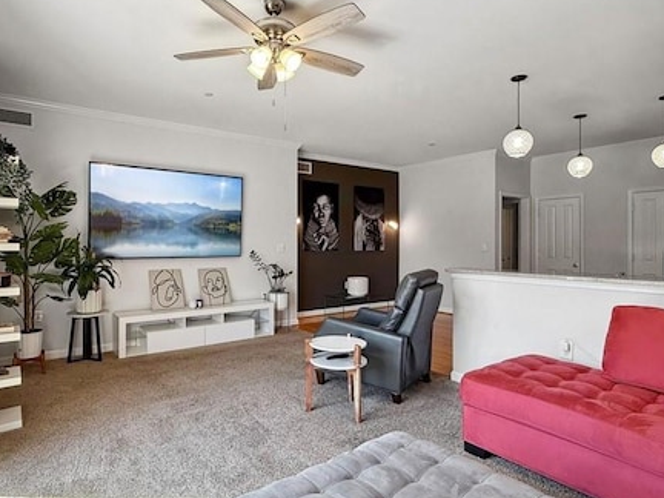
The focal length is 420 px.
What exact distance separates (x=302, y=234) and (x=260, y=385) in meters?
3.41

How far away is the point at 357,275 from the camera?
7.52 meters

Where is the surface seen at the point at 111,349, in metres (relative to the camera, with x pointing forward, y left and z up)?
(4.52, 2.54, -1.15)

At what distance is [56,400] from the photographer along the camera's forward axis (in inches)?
120

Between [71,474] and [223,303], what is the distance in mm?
3273

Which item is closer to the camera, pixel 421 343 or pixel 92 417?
pixel 92 417

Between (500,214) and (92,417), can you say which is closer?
(92,417)

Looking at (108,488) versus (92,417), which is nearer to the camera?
(108,488)

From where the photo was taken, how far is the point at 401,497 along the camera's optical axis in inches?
56.1

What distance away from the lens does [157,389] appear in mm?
3398

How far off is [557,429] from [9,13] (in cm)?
401

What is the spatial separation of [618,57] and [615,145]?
3.69 metres

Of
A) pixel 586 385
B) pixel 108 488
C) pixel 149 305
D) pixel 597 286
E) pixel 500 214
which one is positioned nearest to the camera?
pixel 108 488

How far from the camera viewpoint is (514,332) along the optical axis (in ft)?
11.5

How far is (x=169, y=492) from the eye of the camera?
2014 mm

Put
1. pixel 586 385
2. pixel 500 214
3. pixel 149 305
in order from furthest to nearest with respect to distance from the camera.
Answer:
1. pixel 500 214
2. pixel 149 305
3. pixel 586 385

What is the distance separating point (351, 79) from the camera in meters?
3.86

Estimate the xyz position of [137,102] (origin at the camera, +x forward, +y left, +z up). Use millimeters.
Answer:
(4186, 2066, 1546)

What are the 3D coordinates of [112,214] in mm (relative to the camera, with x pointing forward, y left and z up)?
(4498, 2513, 394)

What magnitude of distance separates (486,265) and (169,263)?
4988 millimetres

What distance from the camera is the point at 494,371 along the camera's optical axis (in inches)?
104

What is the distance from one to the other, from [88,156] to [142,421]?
10.1ft

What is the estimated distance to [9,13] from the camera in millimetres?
2500
